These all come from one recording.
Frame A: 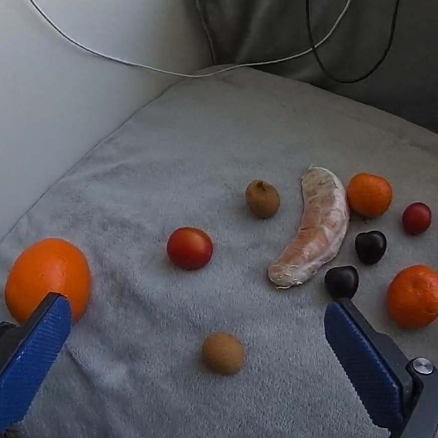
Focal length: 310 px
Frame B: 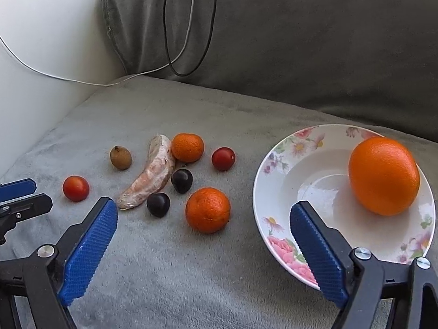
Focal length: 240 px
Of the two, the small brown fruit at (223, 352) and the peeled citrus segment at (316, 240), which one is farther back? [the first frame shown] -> The more distant is the peeled citrus segment.
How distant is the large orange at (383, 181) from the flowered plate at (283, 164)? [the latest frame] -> Roughly 100 millimetres.
